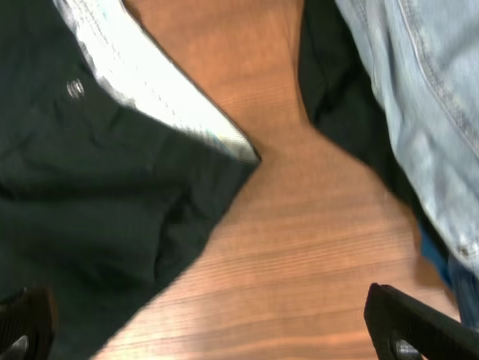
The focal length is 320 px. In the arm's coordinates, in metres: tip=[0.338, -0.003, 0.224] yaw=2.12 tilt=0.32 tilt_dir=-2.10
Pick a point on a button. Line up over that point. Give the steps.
Button: pixel (75, 86)
Going straight down, the gripper lands at: (254, 179)
Error right in the picture ~ -0.190 m
Error up in the picture ~ 0.093 m
Picture right, in the arm's axes = (cos(yaw), sin(yaw)) = (cos(2.12), sin(2.12)) = (-0.522, 0.853)
Picture up, in the arm's axes = (-sin(yaw), cos(yaw)) = (-0.853, -0.522)
Move = error right * picture right + error up * picture up = -0.190 * (-0.522, 0.853) + 0.093 * (-0.853, -0.522) = (0.020, -0.211) m
New position = tip + move = (0.338, -0.003) + (0.020, -0.211) = (0.358, -0.214) m
Length of the move = sqrt(0.020**2 + (-0.211)**2) = 0.212 m
Lined up before the move (within 0.02 m)? 0.212 >= 0.02, so no
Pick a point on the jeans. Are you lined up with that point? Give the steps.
Jeans: pixel (450, 51)
Going straight down, the gripper lands at: (254, 179)
Error right in the picture ~ 0.141 m
Error up in the picture ~ 0.106 m
Picture right, in the arm's axes = (cos(yaw), sin(yaw)) = (cos(2.12), sin(2.12)) = (-0.522, 0.853)
Picture up, in the arm's axes = (-sin(yaw), cos(yaw)) = (-0.853, -0.522)
Move = error right * picture right + error up * picture up = 0.141 * (-0.522, 0.853) + 0.106 * (-0.853, -0.522) = (-0.164, 0.065) m
New position = tip + move = (0.338, -0.003) + (-0.164, 0.065) = (0.174, 0.062) m
Length of the move = sqrt((-0.164)**2 + 0.065**2) = 0.176 m
Lined up (within 0.02 m)? 0.176 >= 0.02, so no
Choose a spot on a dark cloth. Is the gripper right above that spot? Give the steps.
Dark cloth: pixel (64, 196)
Going straight down, the gripper lands at: (254, 179)
Error right in the picture ~ -0.211 m
Error up in the picture ~ -0.027 m
Picture right, in the arm's axes = (cos(yaw), sin(yaw)) = (cos(2.12), sin(2.12)) = (-0.522, 0.853)
Picture up, in the arm's axes = (-sin(yaw), cos(yaw)) = (-0.853, -0.522)
Move = error right * picture right + error up * picture up = -0.211 * (-0.522, 0.853) + (-0.027) * (-0.853, -0.522) = (0.133, -0.166) m
New position = tip + move = (0.338, -0.003) + (0.133, -0.166) = (0.471, -0.169) m
Length of the move = sqrt(0.133**2 + (-0.166)**2) = 0.213 m
Lined up (within 0.02 m)? 0.213 >= 0.02, so no
